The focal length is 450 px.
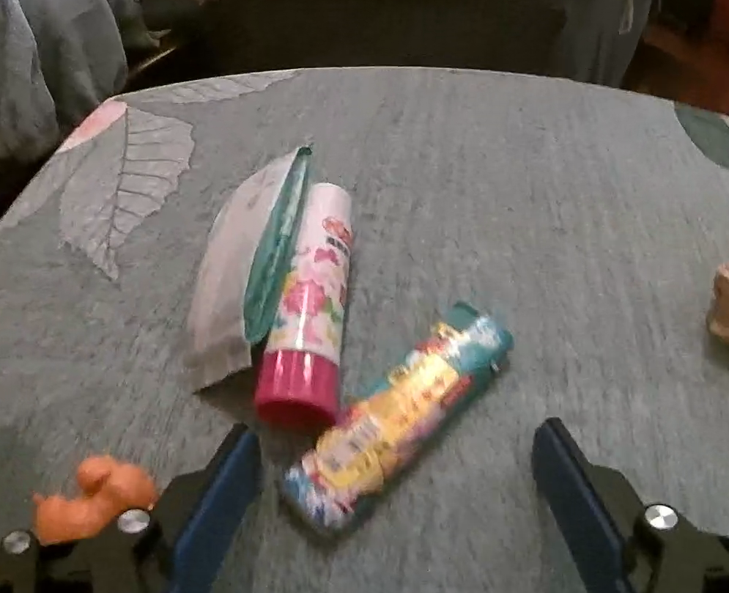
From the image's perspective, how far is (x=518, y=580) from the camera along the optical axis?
0.094 metres

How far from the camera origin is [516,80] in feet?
0.809

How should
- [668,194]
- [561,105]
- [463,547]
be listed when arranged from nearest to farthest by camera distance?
[463,547] < [668,194] < [561,105]

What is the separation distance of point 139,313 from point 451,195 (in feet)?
0.447

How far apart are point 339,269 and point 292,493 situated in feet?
0.230

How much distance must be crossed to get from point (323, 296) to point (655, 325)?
4.49 inches

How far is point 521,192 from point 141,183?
19.4 cm

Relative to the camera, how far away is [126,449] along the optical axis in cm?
12.8

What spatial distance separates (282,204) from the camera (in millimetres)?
146

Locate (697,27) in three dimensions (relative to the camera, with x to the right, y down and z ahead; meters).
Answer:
(1.762, -1.499, 1.610)

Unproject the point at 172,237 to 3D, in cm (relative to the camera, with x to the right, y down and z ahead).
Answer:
(-8.6, -2.6, 18.7)

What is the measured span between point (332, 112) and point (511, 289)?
149 millimetres

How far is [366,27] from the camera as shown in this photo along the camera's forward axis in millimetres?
461

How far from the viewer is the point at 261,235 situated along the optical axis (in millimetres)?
136

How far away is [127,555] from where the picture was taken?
6.2 centimetres

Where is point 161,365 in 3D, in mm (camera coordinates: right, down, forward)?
(-72, 24, 147)

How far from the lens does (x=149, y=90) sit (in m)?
0.304

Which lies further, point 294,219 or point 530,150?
point 530,150

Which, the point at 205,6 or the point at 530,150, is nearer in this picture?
the point at 530,150

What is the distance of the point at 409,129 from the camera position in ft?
0.713

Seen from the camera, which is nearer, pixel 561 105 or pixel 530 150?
pixel 530 150

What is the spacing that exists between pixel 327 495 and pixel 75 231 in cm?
19.6

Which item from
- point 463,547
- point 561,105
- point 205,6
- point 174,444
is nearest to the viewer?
point 463,547
